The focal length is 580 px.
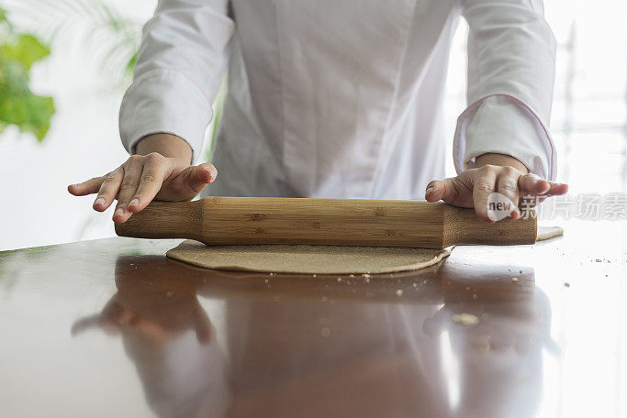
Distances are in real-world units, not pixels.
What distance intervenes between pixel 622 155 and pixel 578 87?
586 mm

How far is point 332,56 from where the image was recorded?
3.53ft

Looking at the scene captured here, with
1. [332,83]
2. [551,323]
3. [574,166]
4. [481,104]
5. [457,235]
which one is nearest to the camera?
[551,323]

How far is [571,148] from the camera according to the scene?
4.37 metres

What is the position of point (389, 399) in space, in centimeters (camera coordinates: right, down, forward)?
(3, 8, 25)

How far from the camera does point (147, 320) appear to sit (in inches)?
16.0

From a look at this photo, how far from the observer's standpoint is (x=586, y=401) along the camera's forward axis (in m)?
0.25

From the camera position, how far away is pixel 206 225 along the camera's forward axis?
0.74 metres

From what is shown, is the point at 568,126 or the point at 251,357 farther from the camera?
the point at 568,126

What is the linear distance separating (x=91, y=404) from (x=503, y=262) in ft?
1.77

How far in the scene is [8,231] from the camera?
2.45 m

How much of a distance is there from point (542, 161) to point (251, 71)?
22.7 inches

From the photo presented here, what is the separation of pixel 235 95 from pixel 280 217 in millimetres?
588

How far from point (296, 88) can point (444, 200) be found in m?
0.48

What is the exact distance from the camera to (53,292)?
50cm

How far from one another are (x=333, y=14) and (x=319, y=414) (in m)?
0.91

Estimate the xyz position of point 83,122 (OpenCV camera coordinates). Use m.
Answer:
(-1.10, -0.42, 2.82)

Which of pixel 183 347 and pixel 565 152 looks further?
pixel 565 152

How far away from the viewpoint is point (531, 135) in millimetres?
846

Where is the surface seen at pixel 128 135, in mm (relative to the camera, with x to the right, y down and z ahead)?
(-292, -117, 929)

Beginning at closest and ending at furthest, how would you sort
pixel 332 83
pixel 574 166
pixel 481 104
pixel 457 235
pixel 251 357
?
pixel 251 357 < pixel 457 235 < pixel 481 104 < pixel 332 83 < pixel 574 166

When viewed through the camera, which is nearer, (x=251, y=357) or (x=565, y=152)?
(x=251, y=357)

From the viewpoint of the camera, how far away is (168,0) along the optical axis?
1065 millimetres
